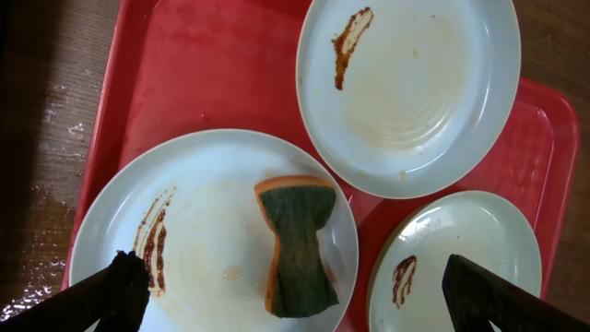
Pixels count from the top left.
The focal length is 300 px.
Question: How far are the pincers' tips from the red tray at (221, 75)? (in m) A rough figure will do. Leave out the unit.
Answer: 0.15

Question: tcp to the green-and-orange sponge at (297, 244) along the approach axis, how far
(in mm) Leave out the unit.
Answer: 85

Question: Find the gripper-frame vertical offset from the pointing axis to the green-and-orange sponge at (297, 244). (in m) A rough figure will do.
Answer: 0.06 down

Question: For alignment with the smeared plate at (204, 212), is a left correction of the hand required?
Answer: Yes

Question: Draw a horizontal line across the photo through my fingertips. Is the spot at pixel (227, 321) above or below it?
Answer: Below

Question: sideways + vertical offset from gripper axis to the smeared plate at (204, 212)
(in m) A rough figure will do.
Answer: 0.06 left / 0.05 down

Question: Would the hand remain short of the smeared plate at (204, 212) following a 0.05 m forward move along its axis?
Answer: Yes

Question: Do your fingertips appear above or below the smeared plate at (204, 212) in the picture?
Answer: Below

